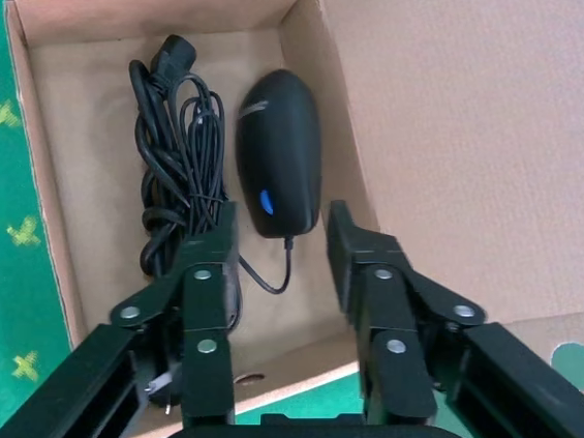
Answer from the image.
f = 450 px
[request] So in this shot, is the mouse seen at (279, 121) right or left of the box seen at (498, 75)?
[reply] left
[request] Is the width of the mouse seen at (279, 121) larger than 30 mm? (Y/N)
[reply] Y
